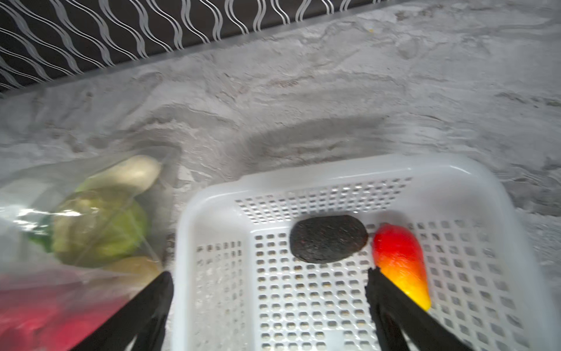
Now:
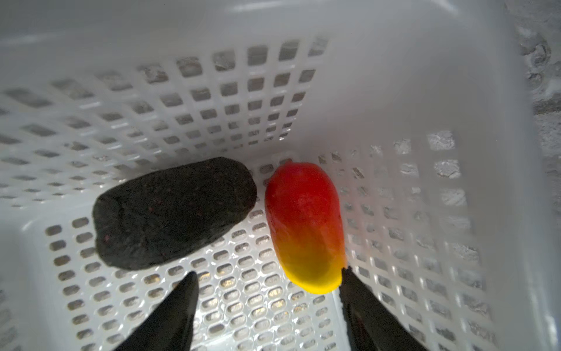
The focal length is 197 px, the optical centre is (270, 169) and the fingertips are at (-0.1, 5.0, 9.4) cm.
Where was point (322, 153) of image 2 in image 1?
[409, 223]
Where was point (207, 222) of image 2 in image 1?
[345, 245]
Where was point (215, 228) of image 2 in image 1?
[348, 249]
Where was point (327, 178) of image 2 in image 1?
[414, 237]
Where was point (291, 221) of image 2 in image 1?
[391, 256]
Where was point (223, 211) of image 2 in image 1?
[353, 242]
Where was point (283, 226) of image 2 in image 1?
[385, 257]
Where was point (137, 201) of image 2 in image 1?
[315, 228]
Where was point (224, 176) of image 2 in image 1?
[353, 224]
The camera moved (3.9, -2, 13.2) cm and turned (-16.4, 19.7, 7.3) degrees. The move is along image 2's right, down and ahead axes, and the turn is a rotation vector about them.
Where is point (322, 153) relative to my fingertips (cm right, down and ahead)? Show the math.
Same point in image 1: (409, 223)
Lens distortion: small
Without the rotation = (409, 223) rotated by (16.4, -19.7, -7.3) degrees = (324, 150)
Shift in y = 150 - 153 = -3 px, too small to triangulate
Depth by eye: about 13.6 cm
Right of the camera = (x - centre x) * depth / focal length = (322 - 270) * 13.6 / 197 = 3.6 cm
Down from the camera = (y - centre y) * depth / focal length = (153 - 169) * 13.6 / 197 = -1.1 cm
Offset = (right, down, depth) - fingertips = (3.6, -1.1, 13.6) - (-0.1, 5.0, 9.4) = (3.7, -6.1, 4.2) cm
Would the fingertips close on that exact spot? no
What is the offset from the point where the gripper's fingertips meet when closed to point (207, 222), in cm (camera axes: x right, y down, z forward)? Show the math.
Same point in image 1: (345, 245)
Lens distortion: small
Without the rotation = (345, 245) rotated by (16.4, -19.7, -7.3) degrees = (276, 177)
Shift in x = 276 - 207 = 69 px
Pixels from centre = 276 - 270 = 6 px
Depth = (focal length * move right - pixels from centre * move ahead) / shift = (197 * 3.9 - 6 * 13.2) / 69 = (768.3 - 79.2) / 69 = 689.1 / 69 = 10.0 cm
Right of the camera: about -3.2 cm
Down from the camera: about 2.5 cm
Offset = (right, down, depth) - fingertips = (-3.2, 2.5, 10.0) - (-0.1, 5.0, 9.4) = (-3.1, -2.5, 0.6) cm
Would the fingertips close on that exact spot? no
